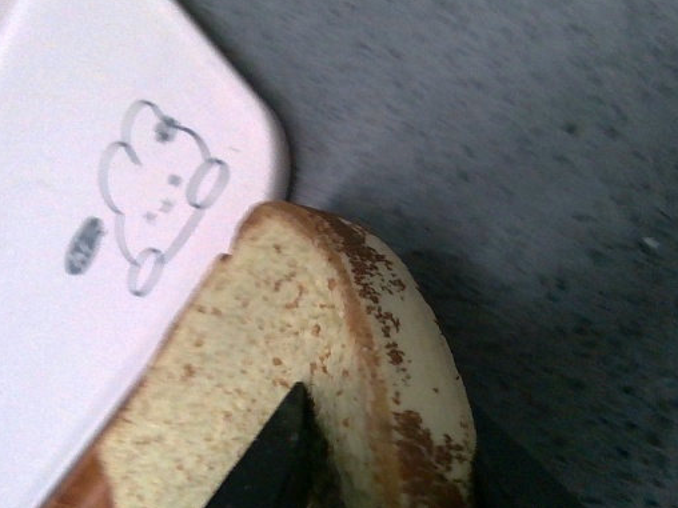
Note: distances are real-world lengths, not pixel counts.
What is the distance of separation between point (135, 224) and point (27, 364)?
4.13 inches

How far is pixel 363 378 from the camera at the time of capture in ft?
0.25

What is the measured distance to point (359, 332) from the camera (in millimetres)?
79

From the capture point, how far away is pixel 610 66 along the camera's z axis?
122mm

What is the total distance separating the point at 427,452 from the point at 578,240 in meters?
0.07

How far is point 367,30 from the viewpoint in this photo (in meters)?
0.16

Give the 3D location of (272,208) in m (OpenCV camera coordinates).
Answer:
(-0.014, -0.010, 0.113)

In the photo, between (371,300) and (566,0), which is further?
(566,0)

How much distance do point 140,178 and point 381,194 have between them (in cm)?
11.4

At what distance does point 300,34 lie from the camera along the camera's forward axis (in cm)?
17.8

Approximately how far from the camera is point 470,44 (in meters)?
0.14

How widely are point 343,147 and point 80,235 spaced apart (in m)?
0.14

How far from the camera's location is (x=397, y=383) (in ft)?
0.24

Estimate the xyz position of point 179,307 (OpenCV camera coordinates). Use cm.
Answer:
(-5.9, 2.0, 19.3)

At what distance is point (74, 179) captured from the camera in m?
0.25

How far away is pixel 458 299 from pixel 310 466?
6.0 cm

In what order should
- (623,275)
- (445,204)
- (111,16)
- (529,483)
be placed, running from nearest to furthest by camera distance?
(529,483), (623,275), (445,204), (111,16)

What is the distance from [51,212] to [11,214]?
0.04 meters

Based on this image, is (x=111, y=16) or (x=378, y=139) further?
(x=111, y=16)

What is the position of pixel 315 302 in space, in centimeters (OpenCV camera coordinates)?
(-0.4, 0.9, 9.5)

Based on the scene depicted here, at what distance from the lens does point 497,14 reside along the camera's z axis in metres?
0.14

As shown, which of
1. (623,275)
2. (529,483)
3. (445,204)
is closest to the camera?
(529,483)

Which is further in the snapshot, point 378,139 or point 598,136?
point 378,139
